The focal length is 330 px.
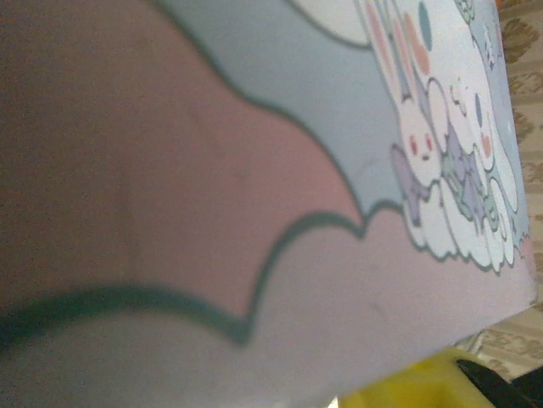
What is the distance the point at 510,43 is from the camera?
533 mm

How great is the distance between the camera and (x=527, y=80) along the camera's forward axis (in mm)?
519

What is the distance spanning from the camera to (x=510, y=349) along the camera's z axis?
540 mm

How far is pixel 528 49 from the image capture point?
1.699ft

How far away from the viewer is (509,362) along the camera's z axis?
0.540 meters

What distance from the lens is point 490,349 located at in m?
0.559

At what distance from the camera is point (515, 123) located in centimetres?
53.0

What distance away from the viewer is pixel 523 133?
52.3 cm
